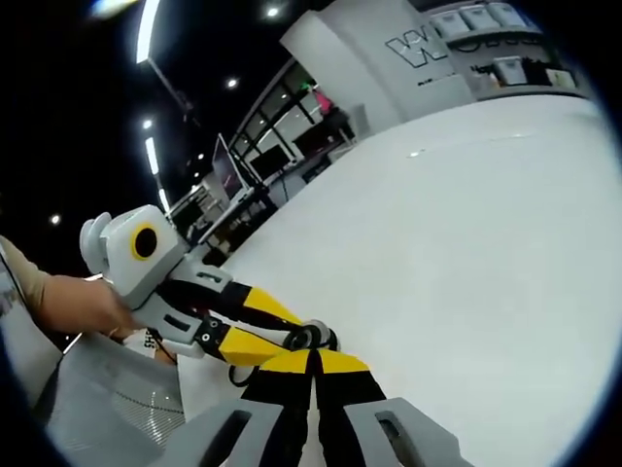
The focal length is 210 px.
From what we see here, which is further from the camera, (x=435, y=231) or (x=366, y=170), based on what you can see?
(x=366, y=170)

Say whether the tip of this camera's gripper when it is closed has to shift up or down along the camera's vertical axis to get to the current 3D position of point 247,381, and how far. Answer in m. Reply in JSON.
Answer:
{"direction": "down", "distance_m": 0.061}

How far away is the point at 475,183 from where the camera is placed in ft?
0.58

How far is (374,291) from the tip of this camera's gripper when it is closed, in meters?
0.07

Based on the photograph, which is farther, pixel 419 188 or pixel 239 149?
pixel 239 149

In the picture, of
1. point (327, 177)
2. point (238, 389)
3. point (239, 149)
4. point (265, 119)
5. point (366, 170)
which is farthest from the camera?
point (239, 149)

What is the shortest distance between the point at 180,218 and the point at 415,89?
139.29 inches

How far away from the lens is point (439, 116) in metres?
0.58

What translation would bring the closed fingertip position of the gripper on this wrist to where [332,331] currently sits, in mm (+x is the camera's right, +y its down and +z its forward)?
(10, -1, 16)

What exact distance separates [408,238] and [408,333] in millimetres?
102

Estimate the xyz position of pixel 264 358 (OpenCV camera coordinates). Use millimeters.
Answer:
(-33, 76, 124)

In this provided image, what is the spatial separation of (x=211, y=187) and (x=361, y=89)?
12.460 ft

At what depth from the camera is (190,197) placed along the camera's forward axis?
391.4 centimetres

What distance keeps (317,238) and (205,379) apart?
0.834ft

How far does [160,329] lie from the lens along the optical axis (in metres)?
0.11

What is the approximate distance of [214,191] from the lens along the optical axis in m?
4.14

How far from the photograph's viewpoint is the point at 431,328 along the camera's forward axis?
0.347 ft

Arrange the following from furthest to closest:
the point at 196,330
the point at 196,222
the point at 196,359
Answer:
1. the point at 196,222
2. the point at 196,359
3. the point at 196,330

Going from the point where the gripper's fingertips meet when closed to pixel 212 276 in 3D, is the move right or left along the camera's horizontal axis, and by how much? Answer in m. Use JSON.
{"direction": "left", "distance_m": 0.091}

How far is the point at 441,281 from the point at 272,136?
412.1 cm

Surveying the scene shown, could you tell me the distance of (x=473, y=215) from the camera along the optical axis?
0.15 metres

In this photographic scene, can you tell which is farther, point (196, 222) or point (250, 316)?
point (196, 222)

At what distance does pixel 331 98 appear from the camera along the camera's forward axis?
1.79 metres

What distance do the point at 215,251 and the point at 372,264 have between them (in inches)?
134.66

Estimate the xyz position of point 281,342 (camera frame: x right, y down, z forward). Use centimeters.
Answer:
(-2.9, 8.8, 17.5)

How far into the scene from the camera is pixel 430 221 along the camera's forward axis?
7.34 inches

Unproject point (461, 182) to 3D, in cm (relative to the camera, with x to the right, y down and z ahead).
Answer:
(18.5, -8.2, 20.0)
